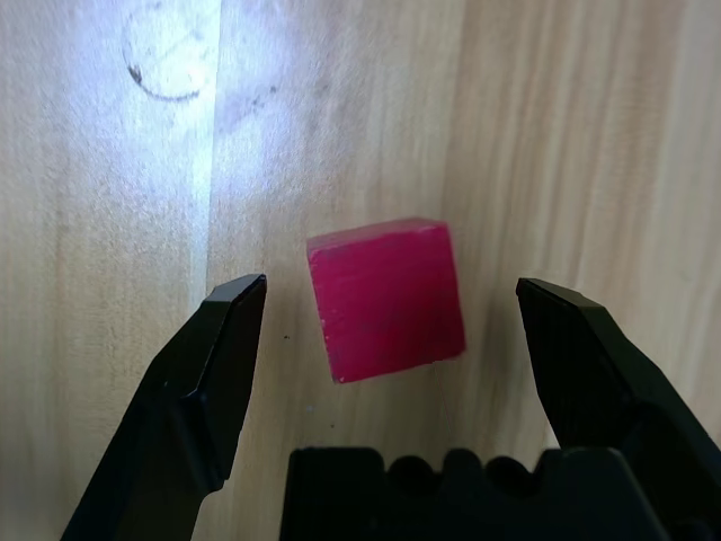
Need depth of the red block at (389, 298) from the camera. [inches] Answer in a sentence.
Answer: From the look of it, the red block at (389, 298) is 4.8 inches from the camera.
Need depth of pixel (252, 349) from the camera. [inches] Answer in a sentence.
Answer: From the look of it, pixel (252, 349) is 4.6 inches from the camera.
Need depth of pixel (382, 345) from the camera. [inches] Answer in a sentence.
Answer: From the look of it, pixel (382, 345) is 4.9 inches from the camera.
Need depth of pixel (576, 141) from the camera. [inches] Answer in a sentence.
Answer: From the look of it, pixel (576, 141) is 6.3 inches from the camera.
